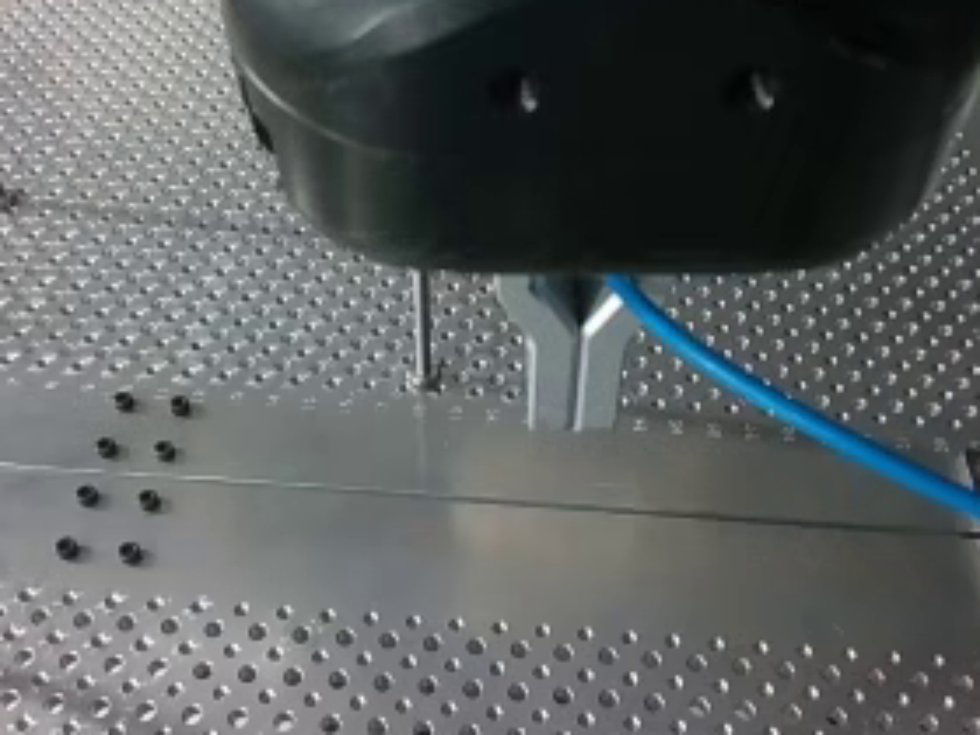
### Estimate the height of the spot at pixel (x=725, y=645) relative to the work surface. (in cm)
approximately 0.0 centimetres

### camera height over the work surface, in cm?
approximately 45.2 centimetres

